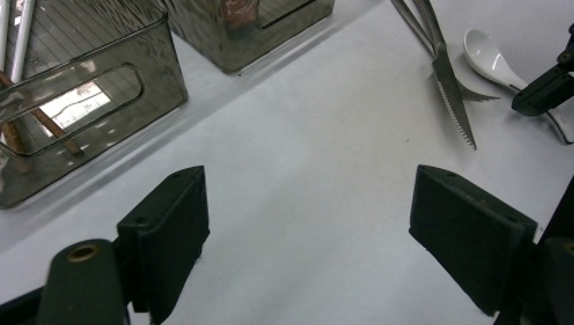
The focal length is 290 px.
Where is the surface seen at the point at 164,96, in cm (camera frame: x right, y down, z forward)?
(-9.4, -5.1, 22.4)

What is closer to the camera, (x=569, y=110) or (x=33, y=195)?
(x=33, y=195)

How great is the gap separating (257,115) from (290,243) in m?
0.11

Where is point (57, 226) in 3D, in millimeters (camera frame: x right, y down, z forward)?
(-150, 42, 190)

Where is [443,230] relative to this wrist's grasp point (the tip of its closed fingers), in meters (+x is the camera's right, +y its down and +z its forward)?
(0.036, 0.012, -0.029)

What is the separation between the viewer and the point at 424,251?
19.8cm

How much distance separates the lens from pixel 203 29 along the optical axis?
24.4 cm

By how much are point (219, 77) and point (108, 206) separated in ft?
0.46

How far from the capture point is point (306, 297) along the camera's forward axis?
0.18 m

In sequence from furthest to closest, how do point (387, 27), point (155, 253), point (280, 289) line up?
point (387, 27) → point (280, 289) → point (155, 253)

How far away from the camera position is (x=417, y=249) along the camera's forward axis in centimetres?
19.8

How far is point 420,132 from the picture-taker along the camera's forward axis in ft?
0.82

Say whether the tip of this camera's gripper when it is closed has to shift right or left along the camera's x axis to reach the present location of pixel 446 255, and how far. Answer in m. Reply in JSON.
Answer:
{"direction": "right", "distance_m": 0.037}

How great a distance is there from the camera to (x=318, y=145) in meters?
0.23

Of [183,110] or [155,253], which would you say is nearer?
[155,253]

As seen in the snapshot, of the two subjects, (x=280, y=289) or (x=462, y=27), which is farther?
(x=462, y=27)

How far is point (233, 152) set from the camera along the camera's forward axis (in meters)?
0.23

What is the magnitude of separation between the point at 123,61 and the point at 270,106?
0.371ft

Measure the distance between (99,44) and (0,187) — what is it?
16.0 cm

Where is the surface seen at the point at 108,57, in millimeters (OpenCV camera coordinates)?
(-105, -62, 172)

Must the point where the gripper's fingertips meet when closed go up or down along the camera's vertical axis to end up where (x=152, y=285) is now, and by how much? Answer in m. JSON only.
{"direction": "down", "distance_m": 0.020}

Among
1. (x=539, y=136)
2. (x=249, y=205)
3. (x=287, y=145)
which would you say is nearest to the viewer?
(x=249, y=205)

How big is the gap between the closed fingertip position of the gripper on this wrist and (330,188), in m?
0.11

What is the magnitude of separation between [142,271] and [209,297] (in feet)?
0.41

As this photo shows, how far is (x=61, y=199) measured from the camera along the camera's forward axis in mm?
199

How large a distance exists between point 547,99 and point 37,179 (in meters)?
0.38

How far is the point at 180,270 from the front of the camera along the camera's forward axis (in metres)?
0.08
